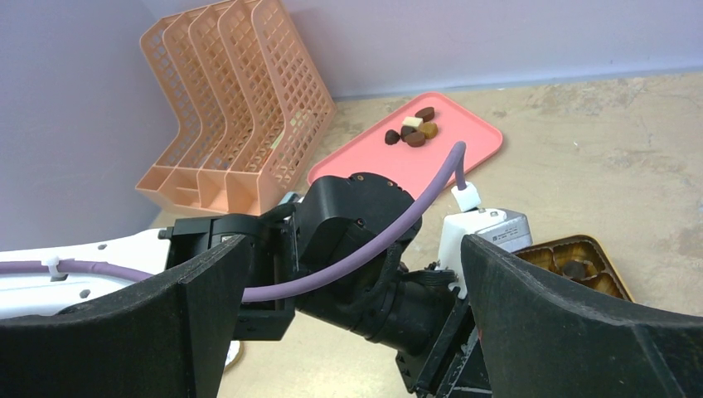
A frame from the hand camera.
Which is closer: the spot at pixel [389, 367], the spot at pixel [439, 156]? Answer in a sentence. The nearer one is the spot at pixel [389, 367].
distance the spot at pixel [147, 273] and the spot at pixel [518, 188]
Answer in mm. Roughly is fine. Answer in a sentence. The distance is about 477 mm.
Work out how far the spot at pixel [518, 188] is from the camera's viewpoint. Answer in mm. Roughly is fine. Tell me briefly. Estimated at 521 mm.
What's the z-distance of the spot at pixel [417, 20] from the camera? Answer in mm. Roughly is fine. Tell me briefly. 635 mm.
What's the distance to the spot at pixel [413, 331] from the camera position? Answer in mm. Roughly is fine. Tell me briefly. 265 mm, roughly.
